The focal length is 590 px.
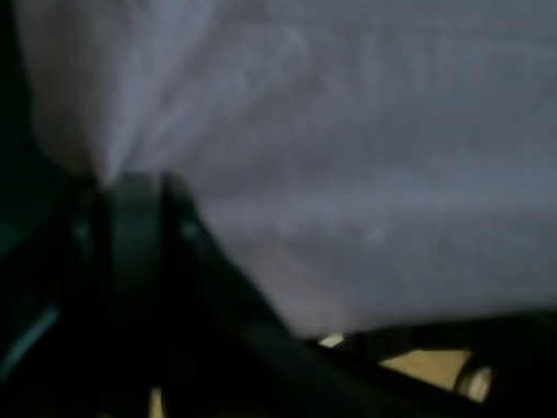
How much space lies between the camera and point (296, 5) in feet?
0.593

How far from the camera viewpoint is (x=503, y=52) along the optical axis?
0.213 metres

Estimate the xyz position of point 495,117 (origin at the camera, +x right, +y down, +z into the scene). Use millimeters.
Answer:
(66, -28, 213)

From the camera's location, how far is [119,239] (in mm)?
94

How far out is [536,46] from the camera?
219 mm

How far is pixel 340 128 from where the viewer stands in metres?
0.185

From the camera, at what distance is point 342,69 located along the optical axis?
0.186 m

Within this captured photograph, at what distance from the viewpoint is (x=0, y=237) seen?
5.86 inches

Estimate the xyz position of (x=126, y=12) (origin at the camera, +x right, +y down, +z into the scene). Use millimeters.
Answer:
(-39, -50, 151)

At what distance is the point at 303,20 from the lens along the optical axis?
0.182m

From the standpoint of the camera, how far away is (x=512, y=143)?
217 millimetres

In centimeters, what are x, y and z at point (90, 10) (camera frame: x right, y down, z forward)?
(-4.8, -5.1, 14.8)
